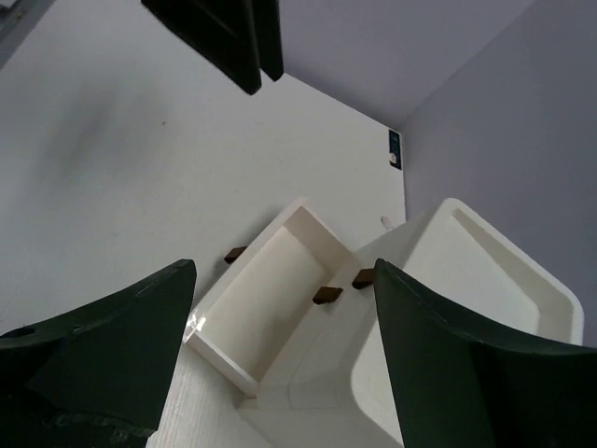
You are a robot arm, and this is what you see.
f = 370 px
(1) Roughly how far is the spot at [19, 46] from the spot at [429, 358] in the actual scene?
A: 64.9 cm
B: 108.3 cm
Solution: A: 64.9 cm
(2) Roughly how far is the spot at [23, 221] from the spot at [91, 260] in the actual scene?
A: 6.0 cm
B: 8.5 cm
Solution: B: 8.5 cm
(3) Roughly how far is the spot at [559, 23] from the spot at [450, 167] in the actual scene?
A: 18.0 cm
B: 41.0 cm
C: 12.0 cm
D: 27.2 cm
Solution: D: 27.2 cm
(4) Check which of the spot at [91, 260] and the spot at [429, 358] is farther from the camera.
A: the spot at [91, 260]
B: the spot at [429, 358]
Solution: A: the spot at [91, 260]
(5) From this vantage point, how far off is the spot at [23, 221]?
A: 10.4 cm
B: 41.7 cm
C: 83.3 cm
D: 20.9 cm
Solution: B: 41.7 cm
